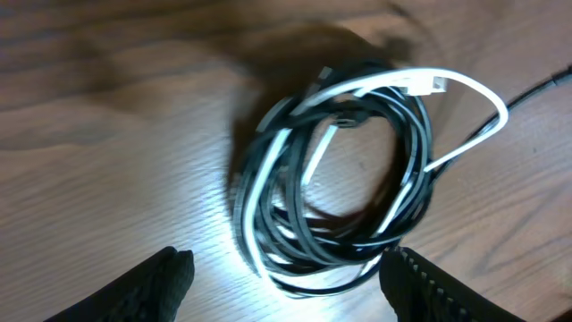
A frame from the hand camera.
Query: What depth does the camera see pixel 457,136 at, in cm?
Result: It's about 20.1 cm away.
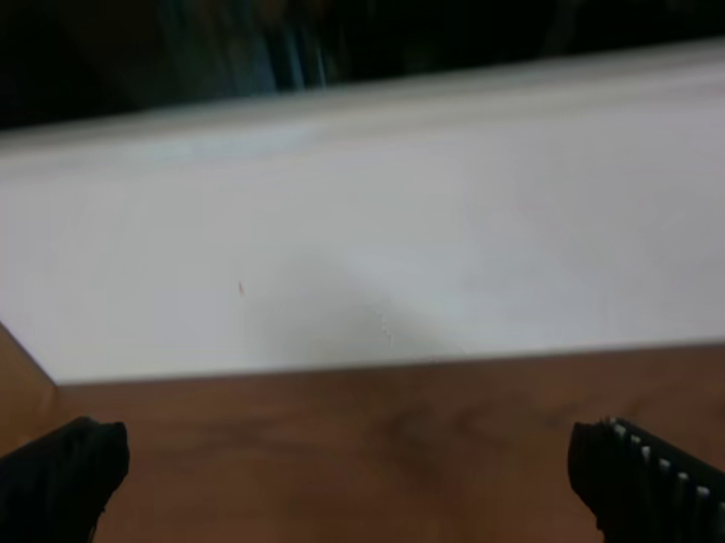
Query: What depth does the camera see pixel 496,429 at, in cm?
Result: It's about 61.0 cm away.
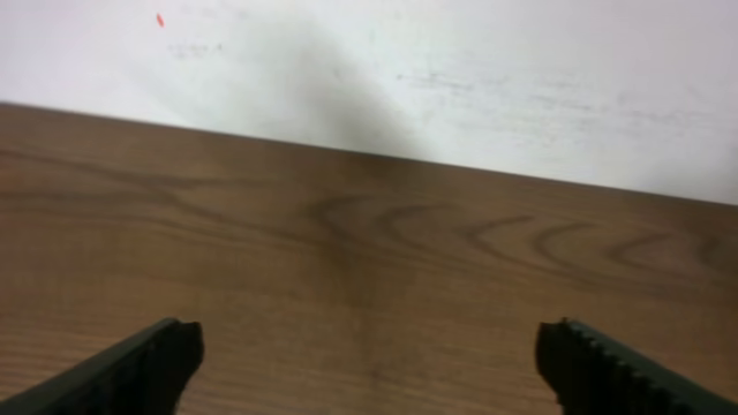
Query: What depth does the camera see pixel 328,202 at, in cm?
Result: It's about 48.8 cm away.
